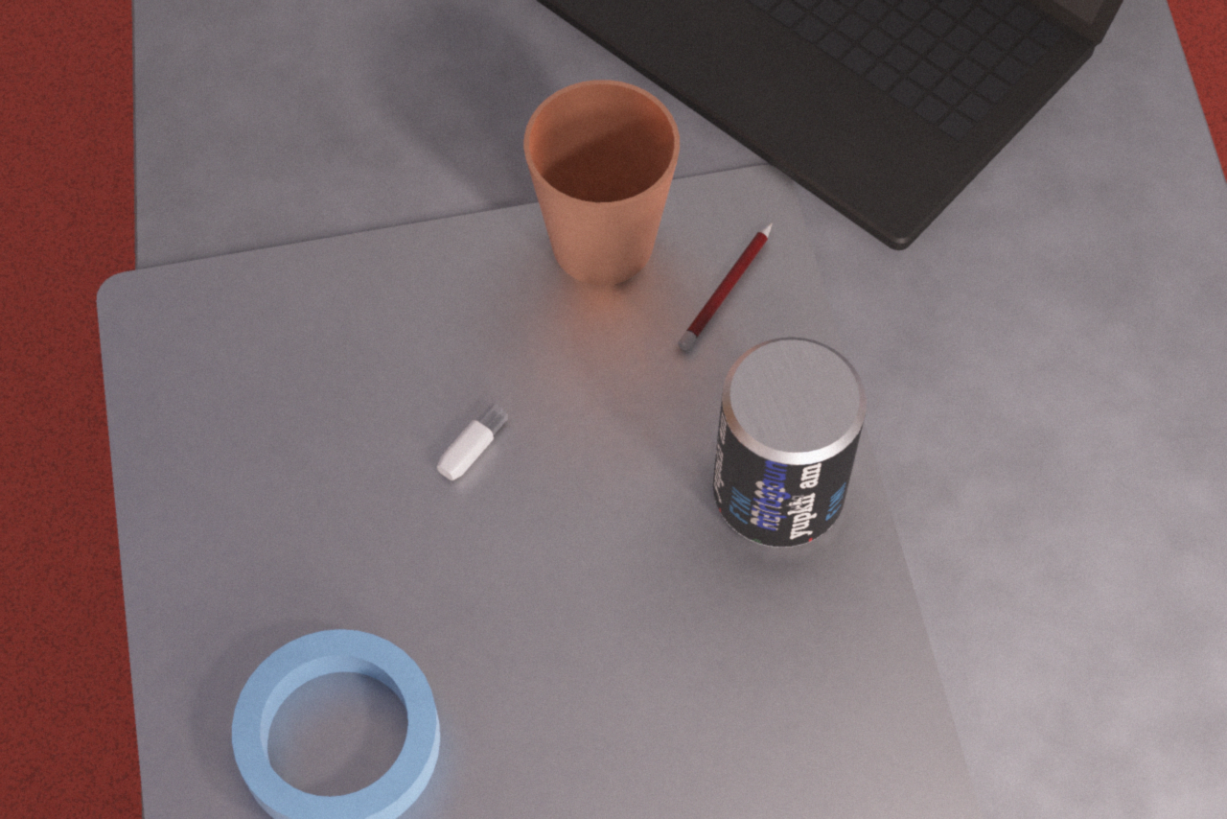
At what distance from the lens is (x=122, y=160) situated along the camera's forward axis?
2.169 m

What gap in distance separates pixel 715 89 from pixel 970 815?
47.3cm

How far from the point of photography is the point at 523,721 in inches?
41.04

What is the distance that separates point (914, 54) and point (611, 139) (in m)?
0.220

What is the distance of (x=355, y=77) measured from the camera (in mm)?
1246

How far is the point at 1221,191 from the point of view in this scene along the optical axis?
47.47 inches

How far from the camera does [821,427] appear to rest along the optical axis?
1.001 meters

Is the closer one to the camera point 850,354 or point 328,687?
point 328,687

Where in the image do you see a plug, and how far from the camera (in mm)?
[472, 442], 1107 mm

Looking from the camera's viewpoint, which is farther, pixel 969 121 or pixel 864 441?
pixel 969 121

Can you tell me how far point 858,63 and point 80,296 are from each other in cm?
111.6

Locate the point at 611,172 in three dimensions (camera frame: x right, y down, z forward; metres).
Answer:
(-0.001, -0.141, 1.173)

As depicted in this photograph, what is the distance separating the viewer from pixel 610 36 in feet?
4.090

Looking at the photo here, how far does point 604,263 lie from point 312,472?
205 millimetres

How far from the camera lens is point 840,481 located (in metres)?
1.039

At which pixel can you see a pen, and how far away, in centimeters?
[724, 289], 116.0 centimeters

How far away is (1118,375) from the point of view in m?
1.145

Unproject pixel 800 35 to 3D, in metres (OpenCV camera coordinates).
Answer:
(0.118, -0.235, 1.246)
